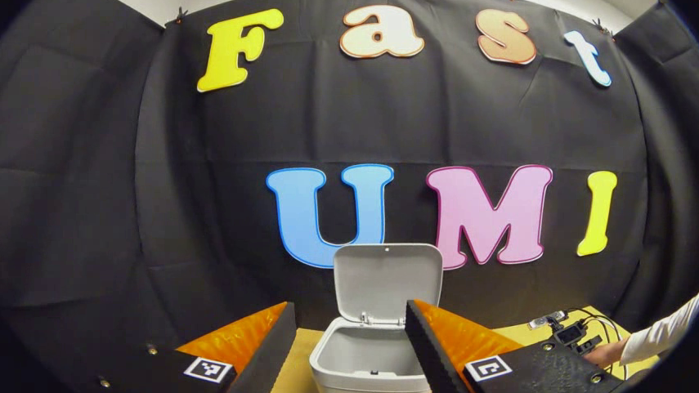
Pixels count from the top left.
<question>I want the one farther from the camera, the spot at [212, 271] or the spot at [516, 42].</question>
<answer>The spot at [212, 271]</answer>
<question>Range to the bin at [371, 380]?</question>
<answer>29.0 cm</answer>
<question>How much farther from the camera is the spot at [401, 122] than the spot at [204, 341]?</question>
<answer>53.4 cm</answer>
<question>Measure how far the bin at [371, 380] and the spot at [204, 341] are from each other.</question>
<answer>31.7 cm</answer>
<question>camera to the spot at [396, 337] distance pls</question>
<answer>46.1 cm</answer>
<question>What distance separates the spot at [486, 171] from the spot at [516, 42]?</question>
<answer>48.8 cm</answer>
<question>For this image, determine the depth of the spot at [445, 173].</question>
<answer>61.6 cm</answer>
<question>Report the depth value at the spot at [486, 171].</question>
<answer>59.9 cm</answer>
